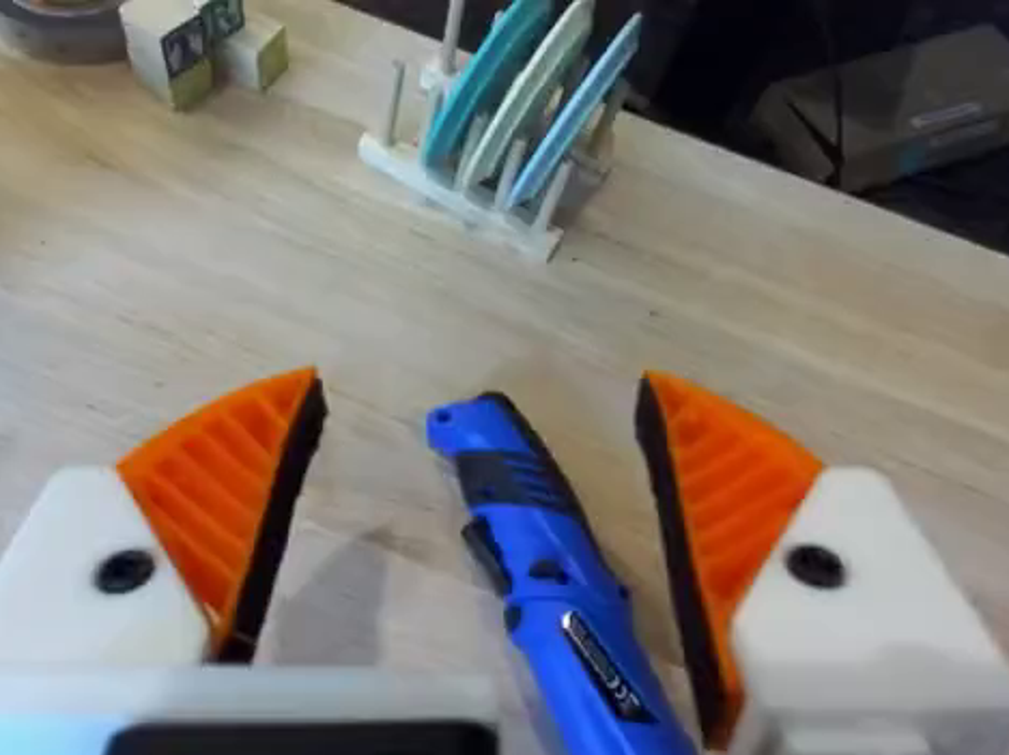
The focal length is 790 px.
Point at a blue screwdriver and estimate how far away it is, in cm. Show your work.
Position in the image: (541, 592)
Edges: (504, 617), (611, 571)
Size in pixels = sqrt((611 - 504)**2 + (617 - 571)**2) = 116 px
Real size ~ 5.0 cm
Depth = focal length * real size / size in pixels = 790 * 5.0 / 116 = 34.1 cm
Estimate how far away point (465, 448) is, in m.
0.361
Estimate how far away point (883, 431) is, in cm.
42.9
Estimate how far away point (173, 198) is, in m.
0.435
